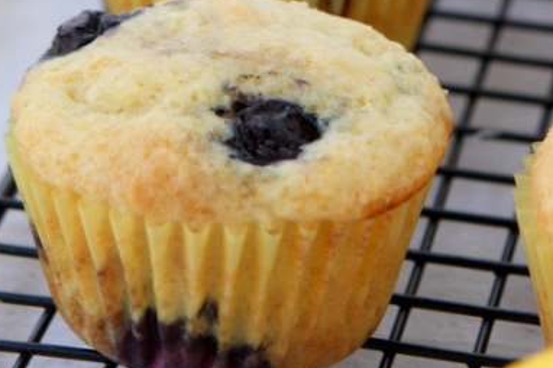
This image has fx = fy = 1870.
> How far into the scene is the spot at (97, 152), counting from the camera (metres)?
Roughly 0.280 metres.
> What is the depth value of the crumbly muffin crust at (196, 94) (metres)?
Roughly 0.288 metres.
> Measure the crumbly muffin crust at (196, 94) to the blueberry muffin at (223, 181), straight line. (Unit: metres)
Roughly 0.018 metres.
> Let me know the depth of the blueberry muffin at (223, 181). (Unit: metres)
Roughly 0.275 metres.
